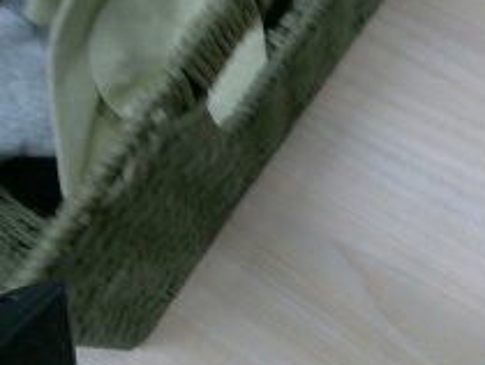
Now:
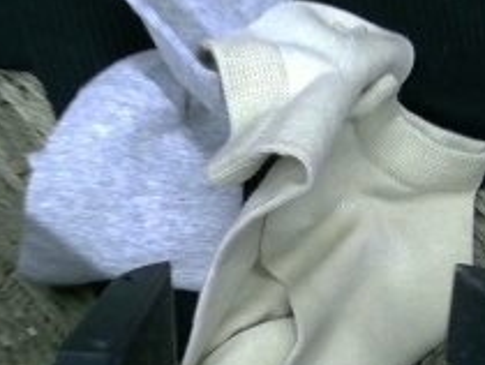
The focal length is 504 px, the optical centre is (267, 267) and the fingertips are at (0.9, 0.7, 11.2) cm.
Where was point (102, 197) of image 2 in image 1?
out of view
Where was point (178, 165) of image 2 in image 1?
[36, 61]
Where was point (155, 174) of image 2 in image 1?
[19, 67]
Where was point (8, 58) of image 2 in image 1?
out of view
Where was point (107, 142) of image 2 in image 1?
out of view
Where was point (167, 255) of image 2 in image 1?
[41, 123]
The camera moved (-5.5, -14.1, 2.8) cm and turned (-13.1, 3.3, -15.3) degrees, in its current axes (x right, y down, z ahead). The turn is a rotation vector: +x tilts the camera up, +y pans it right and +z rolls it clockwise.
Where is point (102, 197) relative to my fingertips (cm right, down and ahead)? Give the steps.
In image 1: out of view, so can't triangulate
Estimated depth: about 16.8 cm
Right of the camera = (x - centre x) * depth / focal length = (102 - 267) * 16.8 / 504 = -5.5 cm
Down from the camera = (y - centre y) * depth / focal length = (197 - 267) * 16.8 / 504 = -2.3 cm
Offset = (right, down, depth) - fingertips = (-5.5, -2.3, 16.8) - (0.9, 0.7, 11.2) = (-6.4, -3.0, 5.6) cm
Is that point where the fingertips would close? no
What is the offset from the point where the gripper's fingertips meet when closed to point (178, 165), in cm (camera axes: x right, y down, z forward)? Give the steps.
In image 1: (36, 61)
Lens distortion: small
Without the rotation = (36, 61) rotated by (13.1, -3.3, 15.3) degrees = (53, -170)
Shift in y = -170 - 165 = -335 px
Pixels from centre = -170 - 267 = -437 px
Depth = (focal length * move down - pixels from centre * move ahead) / shift = (504 * (-14.1) - (-437) * 2.8) / (-335) = (-7106.4 - (-1223.6)) / (-335) = -5882.8 / (-335) = 17.6 cm
Right of the camera = (x - centre x) * depth / focal length = (178 - 267) * 17.6 / 504 = -3.1 cm
Down from the camera = (y - centre y) * depth / focal length = (165 - 267) * 17.6 / 504 = -3.6 cm
Offset = (right, down, depth) - fingertips = (-3.1, -3.6, 17.6) - (0.9, 0.7, 11.2) = (-4.0, -4.3, 6.4) cm
Is that point where the fingertips would close? no
